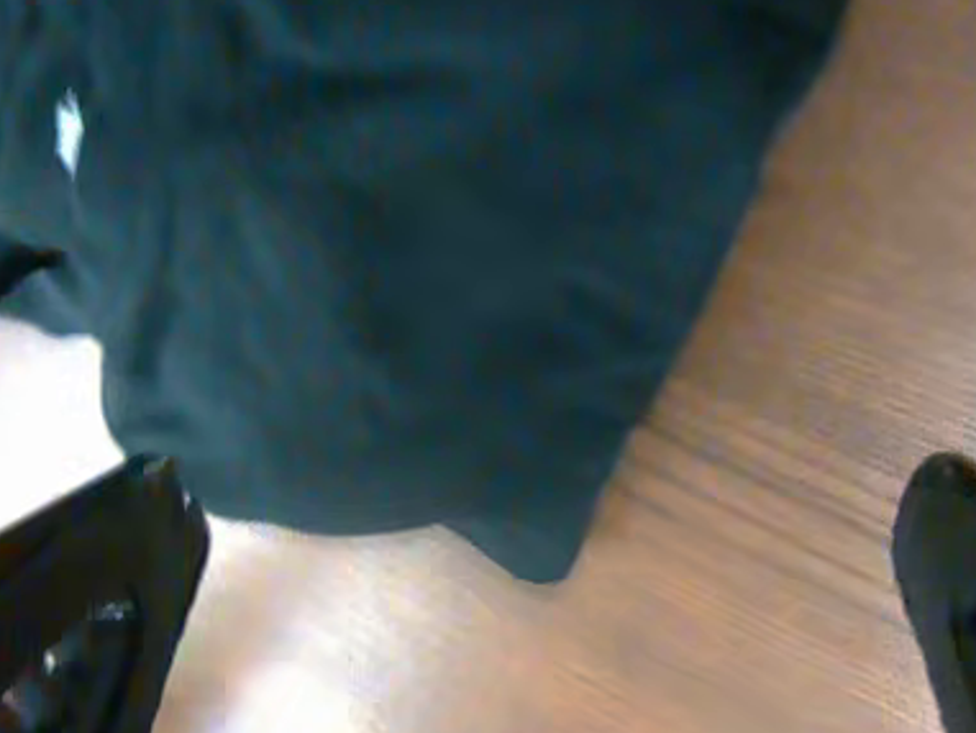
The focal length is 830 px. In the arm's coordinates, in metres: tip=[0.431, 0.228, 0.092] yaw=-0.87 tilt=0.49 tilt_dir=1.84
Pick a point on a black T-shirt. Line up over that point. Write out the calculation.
Black T-shirt: pixel (367, 85)
Going straight down, the gripper lands at: (751, 360)
Error right in the picture ≈ -0.075 m
Error up in the picture ≈ 0.059 m
Picture right, in the arm's axes = (cos(yaw), sin(yaw)) = (cos(-0.87), sin(-0.87)) = (0.645, -0.764)
Picture up, in the arm's axes = (-sin(yaw), cos(yaw)) = (0.764, 0.645)
Move = error right × picture right + error up × picture up = -0.075 × (0.645, -0.764) + 0.059 × (0.764, 0.645) = (-0.003, 0.095) m
Goal = tip + move = (0.431, 0.228) + (-0.003, 0.095) = (0.428, 0.323) m
Length of the move = √((-0.003)² + 0.095²) = 0.095 m
Lined up before moving (within 0.02 m)? 0.095 ≥ 0.02, so no
